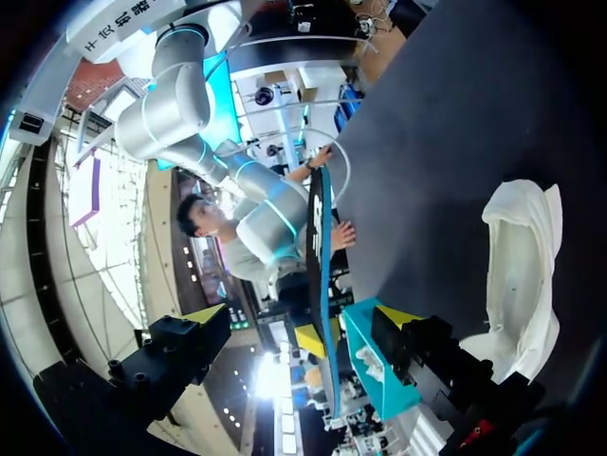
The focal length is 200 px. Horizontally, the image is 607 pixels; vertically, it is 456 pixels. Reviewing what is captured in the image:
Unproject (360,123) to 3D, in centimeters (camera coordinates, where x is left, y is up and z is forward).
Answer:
(-17.3, 31.7, 50.7)

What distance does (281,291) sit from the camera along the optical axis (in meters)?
0.273

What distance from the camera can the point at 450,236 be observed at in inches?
11.40

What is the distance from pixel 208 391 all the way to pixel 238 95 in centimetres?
795.7

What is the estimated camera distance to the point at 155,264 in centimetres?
486.6

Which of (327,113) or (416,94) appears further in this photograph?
(327,113)

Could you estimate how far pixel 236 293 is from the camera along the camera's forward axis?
647.4 cm

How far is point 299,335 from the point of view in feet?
0.623

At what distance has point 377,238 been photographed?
60.9 centimetres

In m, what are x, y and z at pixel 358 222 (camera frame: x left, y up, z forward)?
(-0.216, 0.039, 0.751)

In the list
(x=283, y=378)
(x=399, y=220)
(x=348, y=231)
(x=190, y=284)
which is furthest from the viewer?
(x=190, y=284)

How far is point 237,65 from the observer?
119.5cm

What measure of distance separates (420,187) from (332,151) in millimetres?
555

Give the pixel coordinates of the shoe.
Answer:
(521,266)

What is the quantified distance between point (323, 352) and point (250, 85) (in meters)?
3.643

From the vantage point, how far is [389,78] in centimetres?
30.4

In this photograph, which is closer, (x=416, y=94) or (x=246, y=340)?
(x=416, y=94)

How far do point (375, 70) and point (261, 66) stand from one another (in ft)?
3.235
